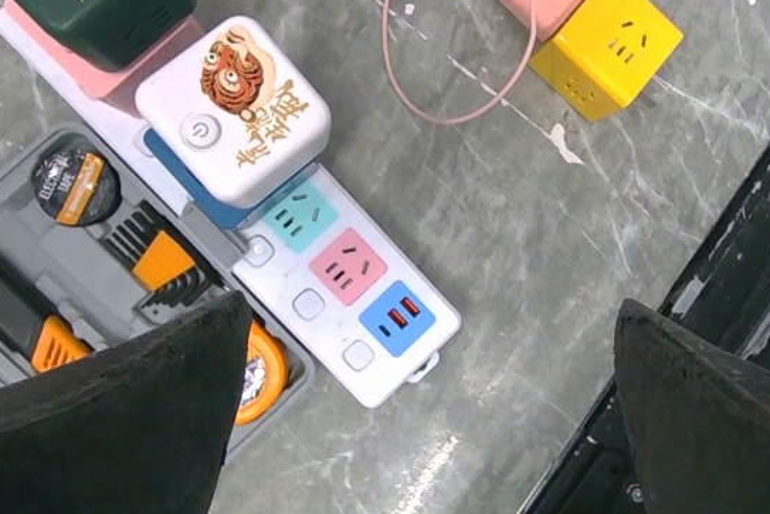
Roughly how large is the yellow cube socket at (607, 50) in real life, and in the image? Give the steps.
True size ≈ 7.5 cm
Endpoints: (564, 98), (651, 3)
Apparent size = √((651 - 564)² + (98 - 3)²) = 129 px
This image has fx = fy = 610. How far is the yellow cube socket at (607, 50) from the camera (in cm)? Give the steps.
Distance from the camera = focal length · true size / apparent size = 610 · 7.5 / 129 = 35.5 cm
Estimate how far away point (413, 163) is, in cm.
39.3
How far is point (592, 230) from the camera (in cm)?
41.5
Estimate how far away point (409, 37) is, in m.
0.39
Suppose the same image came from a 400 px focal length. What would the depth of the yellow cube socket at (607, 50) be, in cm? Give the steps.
Distance from the camera = focal length · true size / apparent size = 400 · 7.5 / 129 = 23.3 cm
